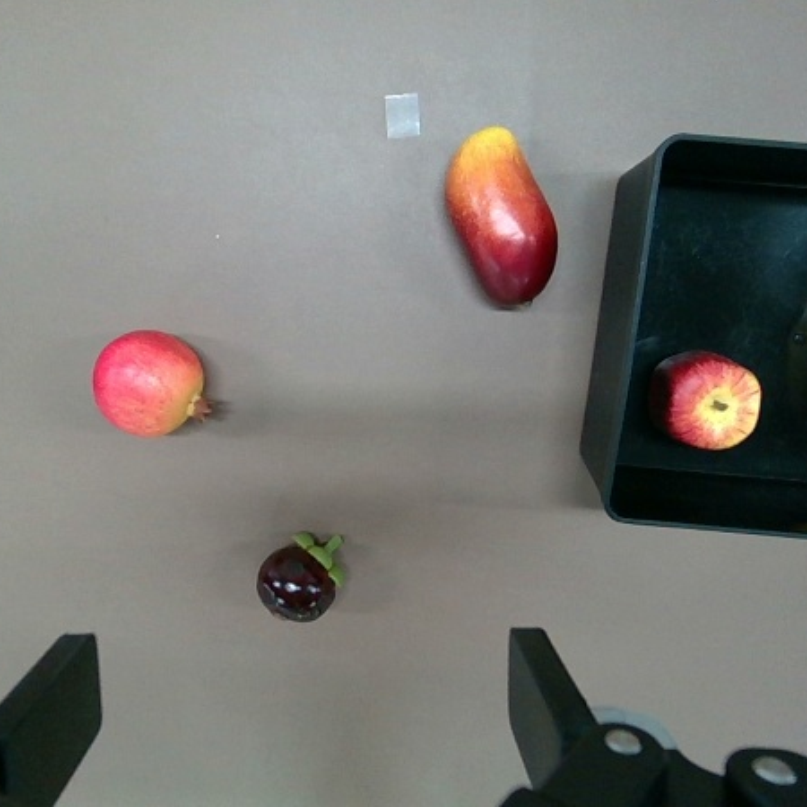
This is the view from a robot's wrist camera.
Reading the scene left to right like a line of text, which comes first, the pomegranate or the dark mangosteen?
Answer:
The pomegranate
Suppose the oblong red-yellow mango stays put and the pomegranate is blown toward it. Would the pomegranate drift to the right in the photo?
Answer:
Yes
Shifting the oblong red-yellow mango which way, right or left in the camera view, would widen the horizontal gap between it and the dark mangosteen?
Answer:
Right
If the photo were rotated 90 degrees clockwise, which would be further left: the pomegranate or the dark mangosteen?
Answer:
The dark mangosteen
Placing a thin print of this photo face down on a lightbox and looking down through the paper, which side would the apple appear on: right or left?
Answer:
Left
